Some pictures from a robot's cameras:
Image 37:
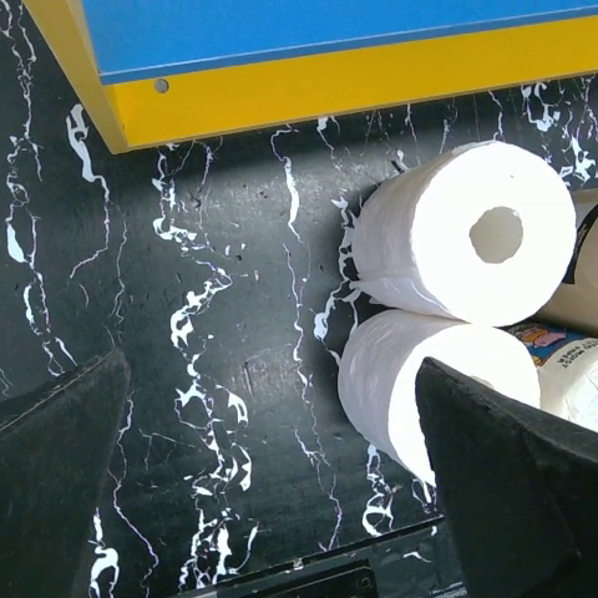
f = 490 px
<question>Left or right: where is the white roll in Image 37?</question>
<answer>Right.</answer>
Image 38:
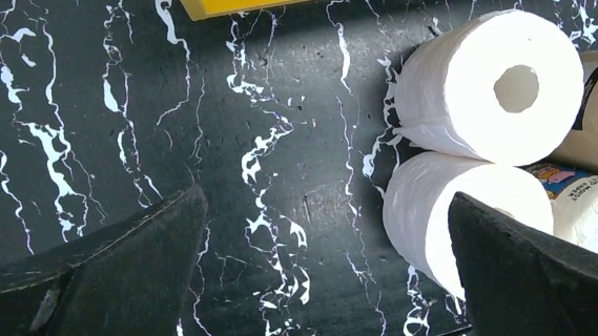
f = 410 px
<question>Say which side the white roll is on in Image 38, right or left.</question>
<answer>Right.</answer>
